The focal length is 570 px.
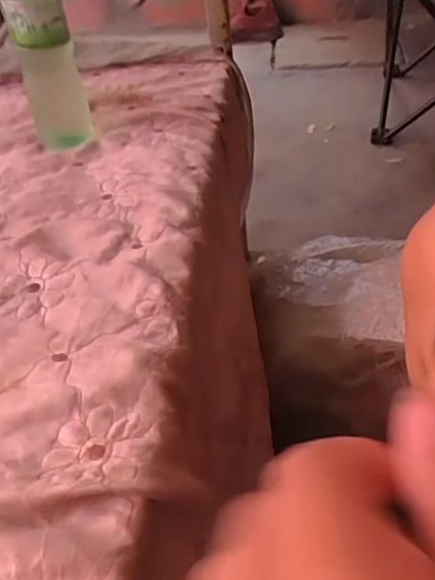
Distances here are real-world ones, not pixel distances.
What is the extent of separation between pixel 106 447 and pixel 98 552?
72 mm

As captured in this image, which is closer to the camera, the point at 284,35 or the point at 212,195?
the point at 212,195

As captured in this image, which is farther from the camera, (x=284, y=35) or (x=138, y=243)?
(x=284, y=35)

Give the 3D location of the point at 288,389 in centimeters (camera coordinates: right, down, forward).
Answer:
(8.4, 12.0, 66.6)

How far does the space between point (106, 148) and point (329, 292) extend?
302 millimetres

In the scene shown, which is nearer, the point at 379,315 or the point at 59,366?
the point at 59,366

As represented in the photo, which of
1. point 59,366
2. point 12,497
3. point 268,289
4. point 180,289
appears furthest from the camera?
point 268,289

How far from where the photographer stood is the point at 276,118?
54.88 inches

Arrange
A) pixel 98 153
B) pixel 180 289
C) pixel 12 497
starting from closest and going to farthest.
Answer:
pixel 12 497, pixel 180 289, pixel 98 153

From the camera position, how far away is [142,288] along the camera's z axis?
1.536 feet

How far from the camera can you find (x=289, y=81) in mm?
1504

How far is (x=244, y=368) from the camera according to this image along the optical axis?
602mm

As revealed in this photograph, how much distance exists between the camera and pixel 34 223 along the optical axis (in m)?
0.569

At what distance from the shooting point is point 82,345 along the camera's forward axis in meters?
0.431

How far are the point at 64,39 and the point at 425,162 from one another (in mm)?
872

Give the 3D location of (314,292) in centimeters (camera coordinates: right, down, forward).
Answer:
(11.8, 0.4, 68.0)

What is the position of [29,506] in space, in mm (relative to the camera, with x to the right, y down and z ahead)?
(-109, 126, 327)

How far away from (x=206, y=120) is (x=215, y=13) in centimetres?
20.6

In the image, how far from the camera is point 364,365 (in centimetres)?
64.0

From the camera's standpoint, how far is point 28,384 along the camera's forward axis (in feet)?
1.357

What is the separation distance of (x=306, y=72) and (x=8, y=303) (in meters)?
1.268

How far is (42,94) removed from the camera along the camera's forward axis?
69.8cm

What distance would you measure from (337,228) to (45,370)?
0.827 m
